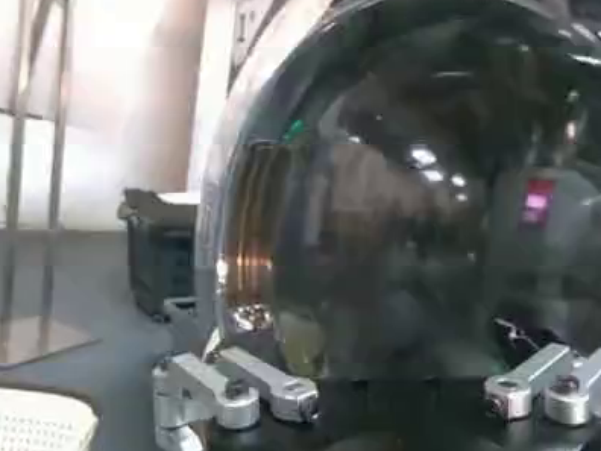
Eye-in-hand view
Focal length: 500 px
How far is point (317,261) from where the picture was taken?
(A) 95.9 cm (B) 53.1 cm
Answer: (B) 53.1 cm
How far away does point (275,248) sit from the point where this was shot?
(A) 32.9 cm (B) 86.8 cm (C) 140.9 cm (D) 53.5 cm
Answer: (D) 53.5 cm
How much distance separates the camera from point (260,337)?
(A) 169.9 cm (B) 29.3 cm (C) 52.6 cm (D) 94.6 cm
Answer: (C) 52.6 cm
